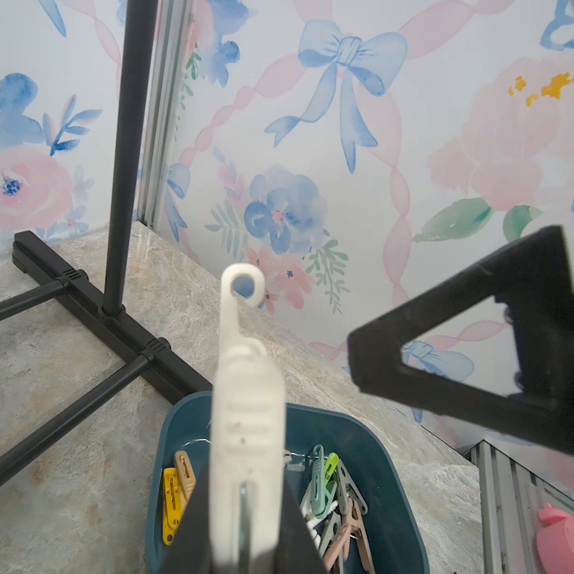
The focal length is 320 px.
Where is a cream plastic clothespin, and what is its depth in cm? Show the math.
Location: (231, 505)
Opposite edges: (211, 416), (285, 419)
Apparent size = sqrt((285 - 211)^2 + (419 - 416)^2) = 74 px
Physical size: about 1.6 cm
Distance = focal length * physical size / apparent size = 320 * 1.6 / 74 = 6.9 cm
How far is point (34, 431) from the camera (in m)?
0.318
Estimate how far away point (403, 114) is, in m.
0.415
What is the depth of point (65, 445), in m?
0.318
